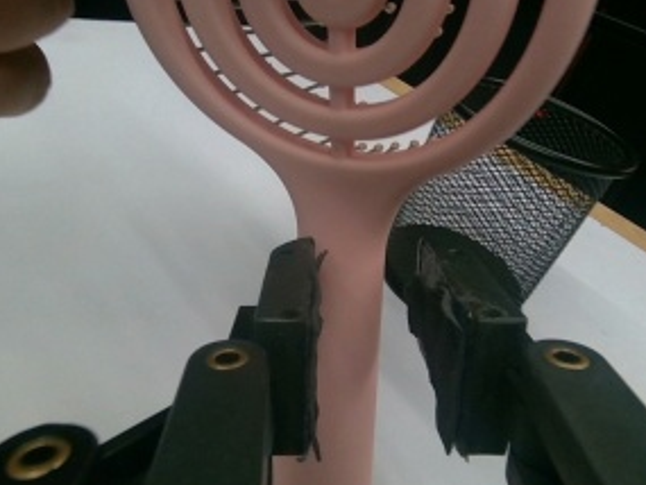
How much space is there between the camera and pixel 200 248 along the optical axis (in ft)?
0.779

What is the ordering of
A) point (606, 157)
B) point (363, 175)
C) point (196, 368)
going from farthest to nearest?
point (606, 157), point (363, 175), point (196, 368)

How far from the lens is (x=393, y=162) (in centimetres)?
8.6

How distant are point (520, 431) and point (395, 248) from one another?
0.624 ft

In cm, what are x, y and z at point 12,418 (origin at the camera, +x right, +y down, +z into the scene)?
(-9.6, 5.5, 15.2)

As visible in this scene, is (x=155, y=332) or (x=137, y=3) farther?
(x=155, y=332)

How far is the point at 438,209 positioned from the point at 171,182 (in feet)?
0.481

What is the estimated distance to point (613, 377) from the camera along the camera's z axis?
0.066 meters

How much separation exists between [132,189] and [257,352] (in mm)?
215

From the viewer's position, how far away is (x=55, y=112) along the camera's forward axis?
0.976 feet

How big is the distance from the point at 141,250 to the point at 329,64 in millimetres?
171

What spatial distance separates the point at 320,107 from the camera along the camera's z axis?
0.273ft

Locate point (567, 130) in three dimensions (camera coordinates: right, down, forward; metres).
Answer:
(0.118, -0.054, 0.236)

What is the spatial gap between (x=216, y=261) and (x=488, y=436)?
0.174m

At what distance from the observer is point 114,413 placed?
0.531ft

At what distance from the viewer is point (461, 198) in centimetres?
21.0

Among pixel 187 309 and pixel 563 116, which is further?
pixel 563 116

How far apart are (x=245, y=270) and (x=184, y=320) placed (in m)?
0.043

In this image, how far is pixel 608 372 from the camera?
0.219 feet

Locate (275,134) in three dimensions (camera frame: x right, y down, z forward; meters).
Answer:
(-0.008, -0.019, 0.086)

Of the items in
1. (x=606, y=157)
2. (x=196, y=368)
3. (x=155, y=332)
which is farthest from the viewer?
(x=606, y=157)

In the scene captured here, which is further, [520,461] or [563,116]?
[563,116]

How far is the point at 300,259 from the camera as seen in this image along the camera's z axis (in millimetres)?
88
